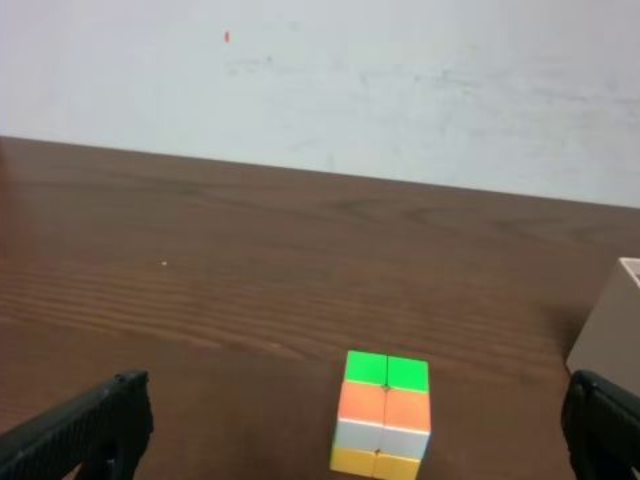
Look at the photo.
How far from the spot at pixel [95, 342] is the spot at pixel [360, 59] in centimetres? 41.0 centimeters.
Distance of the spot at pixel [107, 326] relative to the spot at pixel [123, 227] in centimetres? 15.0 centimeters.
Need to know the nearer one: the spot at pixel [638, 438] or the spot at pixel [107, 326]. The spot at pixel [638, 438].
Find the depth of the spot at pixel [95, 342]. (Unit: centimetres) 32.5 centimeters.
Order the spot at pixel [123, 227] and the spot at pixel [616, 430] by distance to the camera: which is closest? The spot at pixel [616, 430].
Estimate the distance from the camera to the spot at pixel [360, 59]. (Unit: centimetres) 51.9 centimeters.
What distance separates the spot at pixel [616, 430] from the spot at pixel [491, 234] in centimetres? 44.5 centimeters.
